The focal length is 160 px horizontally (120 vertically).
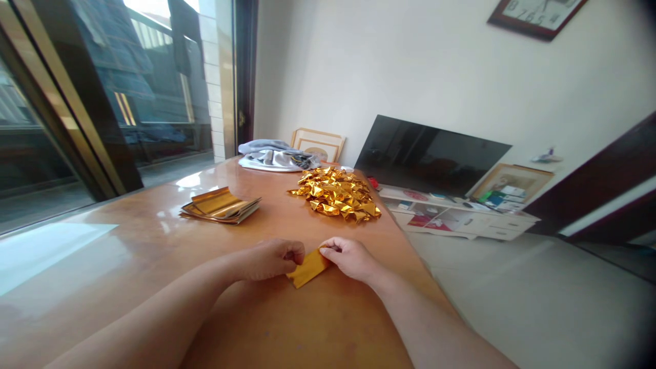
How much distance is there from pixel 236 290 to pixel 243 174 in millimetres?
1268

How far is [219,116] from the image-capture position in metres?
1.24

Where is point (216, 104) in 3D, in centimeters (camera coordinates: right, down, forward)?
(-81.8, -81.6, 118.6)

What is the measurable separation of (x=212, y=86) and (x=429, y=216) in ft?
8.41

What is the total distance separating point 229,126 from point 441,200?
2.10m

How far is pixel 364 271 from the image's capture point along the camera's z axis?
27.5cm

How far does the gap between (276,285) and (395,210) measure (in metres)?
1.49

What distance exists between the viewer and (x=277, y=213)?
0.51m

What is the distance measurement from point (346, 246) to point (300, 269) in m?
0.10

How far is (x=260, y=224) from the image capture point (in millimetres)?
439

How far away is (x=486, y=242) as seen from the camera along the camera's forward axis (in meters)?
2.02

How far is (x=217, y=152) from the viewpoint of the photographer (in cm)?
141.6

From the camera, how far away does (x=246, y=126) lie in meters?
1.26

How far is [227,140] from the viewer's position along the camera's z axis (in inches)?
51.44

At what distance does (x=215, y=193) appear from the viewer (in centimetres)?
46.4

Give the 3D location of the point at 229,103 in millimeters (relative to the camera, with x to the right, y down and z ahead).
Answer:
(-689, -782, 1124)

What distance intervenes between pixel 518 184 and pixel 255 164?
9.501 ft

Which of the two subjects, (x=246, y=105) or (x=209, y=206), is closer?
(x=209, y=206)

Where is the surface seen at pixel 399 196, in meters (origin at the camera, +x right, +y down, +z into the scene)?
(0.645, 0.084, 1.514)
